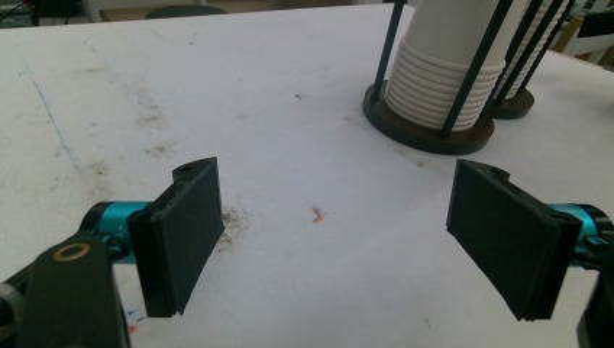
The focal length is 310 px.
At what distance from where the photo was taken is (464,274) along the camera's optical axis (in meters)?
0.151

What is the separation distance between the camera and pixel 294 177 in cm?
19.1

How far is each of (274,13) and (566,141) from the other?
0.418 m

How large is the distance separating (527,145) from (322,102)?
17.6cm

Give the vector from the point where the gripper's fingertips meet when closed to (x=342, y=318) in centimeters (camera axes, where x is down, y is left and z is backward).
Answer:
(5.2, -0.4, -1.3)

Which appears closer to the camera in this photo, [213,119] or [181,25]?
[213,119]

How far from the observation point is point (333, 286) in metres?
0.136

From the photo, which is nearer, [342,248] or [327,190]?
[342,248]

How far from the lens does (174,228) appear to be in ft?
0.236

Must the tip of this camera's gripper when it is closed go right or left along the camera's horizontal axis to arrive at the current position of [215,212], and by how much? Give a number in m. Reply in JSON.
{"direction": "left", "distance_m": 0.039}

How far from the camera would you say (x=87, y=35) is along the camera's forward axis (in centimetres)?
32.6

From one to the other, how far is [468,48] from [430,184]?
8.9cm

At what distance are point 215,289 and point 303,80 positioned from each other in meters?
0.225

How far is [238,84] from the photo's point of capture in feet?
0.913

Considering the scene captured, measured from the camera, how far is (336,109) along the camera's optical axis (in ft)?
0.874

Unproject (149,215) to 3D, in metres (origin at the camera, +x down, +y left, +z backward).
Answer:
(0.009, 0.034, -0.068)

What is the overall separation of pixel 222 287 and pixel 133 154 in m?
0.109

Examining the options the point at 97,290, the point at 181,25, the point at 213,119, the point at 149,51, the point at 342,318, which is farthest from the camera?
the point at 181,25

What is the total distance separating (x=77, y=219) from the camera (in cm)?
14.6

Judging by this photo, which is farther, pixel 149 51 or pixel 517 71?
pixel 149 51

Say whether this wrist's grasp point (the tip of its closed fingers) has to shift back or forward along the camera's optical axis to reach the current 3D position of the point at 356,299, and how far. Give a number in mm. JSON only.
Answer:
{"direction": "forward", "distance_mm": 20}

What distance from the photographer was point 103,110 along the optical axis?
22.1 cm

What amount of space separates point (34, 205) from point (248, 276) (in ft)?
0.362

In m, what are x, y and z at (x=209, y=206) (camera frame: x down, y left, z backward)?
(0.010, 0.028, -0.092)

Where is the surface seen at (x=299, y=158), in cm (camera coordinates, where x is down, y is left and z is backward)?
(-0.9, 0.4, -20.7)

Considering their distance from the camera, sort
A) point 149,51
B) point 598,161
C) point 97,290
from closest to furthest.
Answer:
point 97,290
point 598,161
point 149,51

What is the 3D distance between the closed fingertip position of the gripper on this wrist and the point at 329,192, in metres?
0.073
